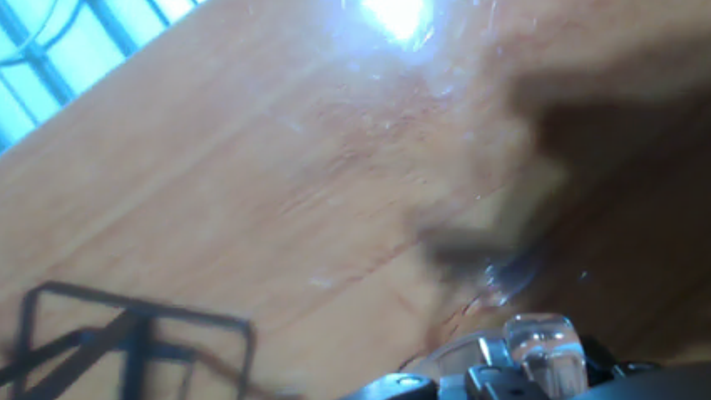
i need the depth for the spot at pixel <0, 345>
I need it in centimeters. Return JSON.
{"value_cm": 44.3}

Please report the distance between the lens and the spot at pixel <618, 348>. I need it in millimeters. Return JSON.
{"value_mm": 405}

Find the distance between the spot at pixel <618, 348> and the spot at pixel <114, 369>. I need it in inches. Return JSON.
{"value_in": 11.0}

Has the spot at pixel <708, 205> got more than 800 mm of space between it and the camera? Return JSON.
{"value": false}

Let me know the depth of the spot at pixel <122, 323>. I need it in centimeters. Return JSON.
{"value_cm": 43.2}

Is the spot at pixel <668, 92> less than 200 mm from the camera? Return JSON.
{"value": false}

